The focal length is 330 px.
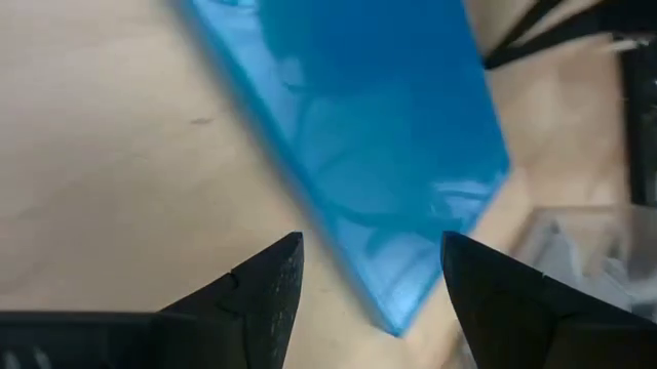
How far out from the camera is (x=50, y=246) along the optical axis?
85mm

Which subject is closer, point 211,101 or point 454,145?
point 211,101

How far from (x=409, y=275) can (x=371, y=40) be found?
0.116 m

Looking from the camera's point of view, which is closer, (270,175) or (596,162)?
(270,175)

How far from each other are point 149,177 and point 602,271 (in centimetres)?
49.9

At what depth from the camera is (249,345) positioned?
2.49 inches

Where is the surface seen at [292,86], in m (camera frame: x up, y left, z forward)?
(0.039, 0.015, 0.126)

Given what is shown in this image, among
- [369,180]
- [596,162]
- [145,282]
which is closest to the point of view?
[145,282]

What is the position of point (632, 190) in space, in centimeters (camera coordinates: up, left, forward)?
(-0.3, -44.4, 48.5)

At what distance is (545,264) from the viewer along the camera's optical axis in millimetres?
277

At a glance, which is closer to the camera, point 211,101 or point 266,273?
point 266,273

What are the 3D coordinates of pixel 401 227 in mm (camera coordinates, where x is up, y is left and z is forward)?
(-20, -35, 167)

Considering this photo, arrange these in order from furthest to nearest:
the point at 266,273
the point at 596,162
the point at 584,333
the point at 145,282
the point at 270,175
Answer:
the point at 596,162
the point at 270,175
the point at 145,282
the point at 266,273
the point at 584,333

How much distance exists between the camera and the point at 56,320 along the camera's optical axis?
0.035 meters

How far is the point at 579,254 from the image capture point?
0.348 metres

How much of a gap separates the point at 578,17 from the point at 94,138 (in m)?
0.233

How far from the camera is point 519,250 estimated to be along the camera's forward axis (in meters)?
0.261

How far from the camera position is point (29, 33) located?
0.081 m

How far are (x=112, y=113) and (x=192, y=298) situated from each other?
0.062 m

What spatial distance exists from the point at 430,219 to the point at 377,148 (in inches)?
2.16

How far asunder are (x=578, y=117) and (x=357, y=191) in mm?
327

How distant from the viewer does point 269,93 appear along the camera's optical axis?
12.0 cm

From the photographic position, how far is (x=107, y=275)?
0.303ft
